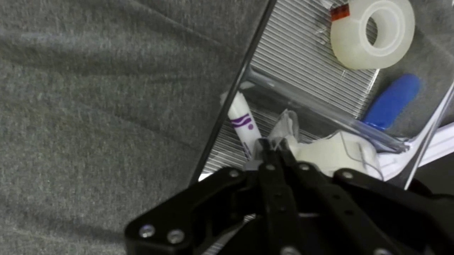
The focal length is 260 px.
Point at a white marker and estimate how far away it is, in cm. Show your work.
Pixel: (242, 120)
Edge pixels: (235, 129), (254, 121)
Apparent size = sqrt((254 - 235)**2 + (129 - 121)**2) = 21 px
Physical size ~ 1.6 cm
Depth = focal length * physical size / apparent size = 260 * 1.6 / 21 = 19.8 cm
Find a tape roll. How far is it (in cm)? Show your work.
Pixel: (360, 55)
Edge pixels: (330, 34), (413, 34)
Apparent size = 413 - 330 = 83 px
Physical size ~ 6.6 cm
Depth = focal length * physical size / apparent size = 260 * 6.6 / 83 = 20.7 cm
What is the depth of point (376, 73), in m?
0.22
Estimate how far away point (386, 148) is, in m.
0.22
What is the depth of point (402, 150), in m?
0.23
